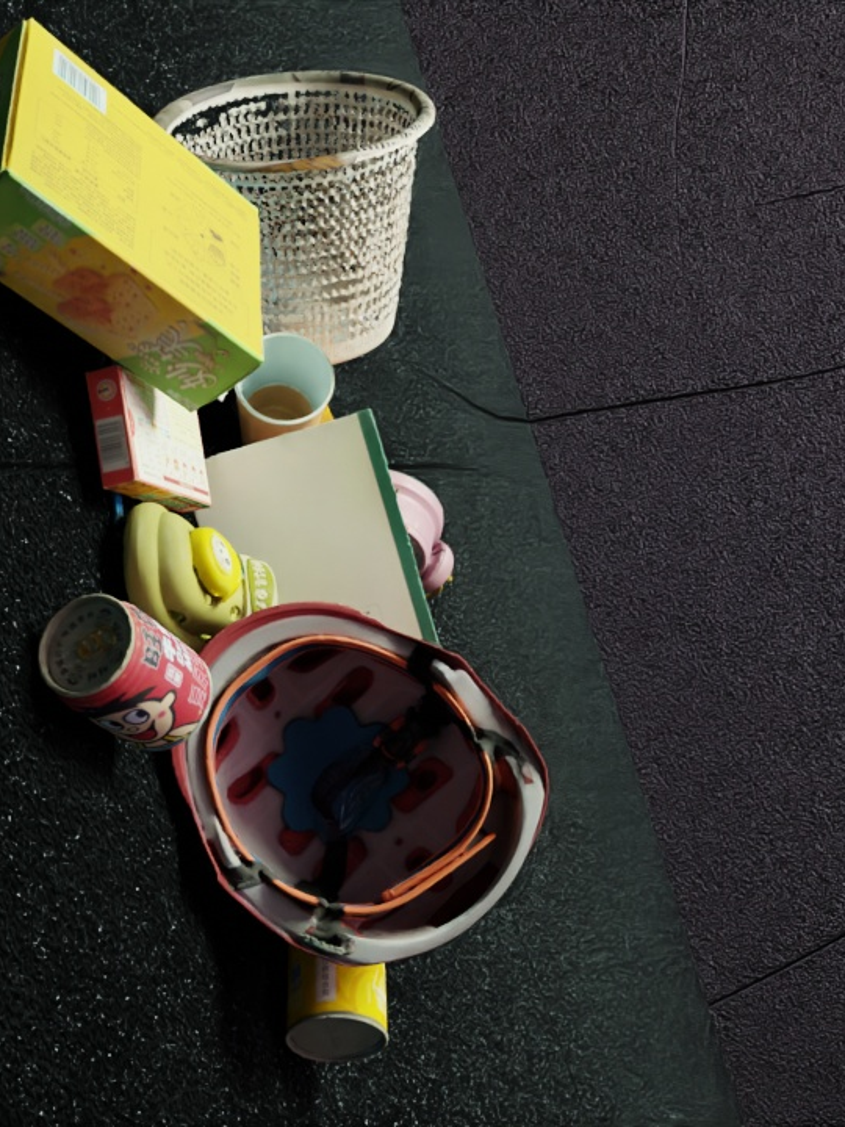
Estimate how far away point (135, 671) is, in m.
0.78
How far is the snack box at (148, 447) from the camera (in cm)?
97.6
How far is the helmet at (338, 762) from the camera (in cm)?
94.8
